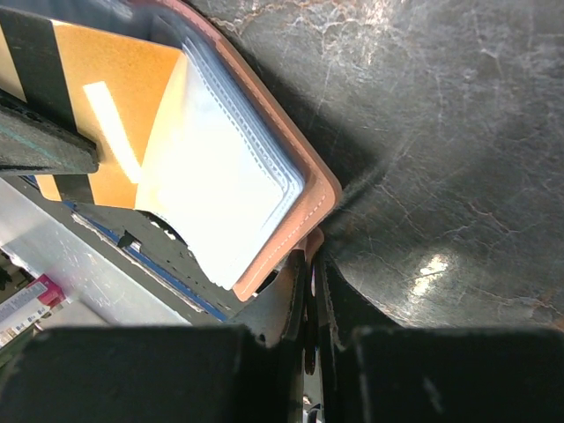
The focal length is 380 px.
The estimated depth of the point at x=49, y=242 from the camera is 46.1 cm.
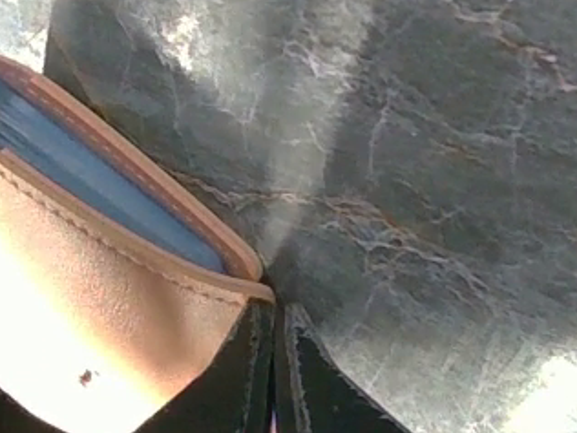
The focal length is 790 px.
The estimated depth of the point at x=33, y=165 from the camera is 14.9 cm.
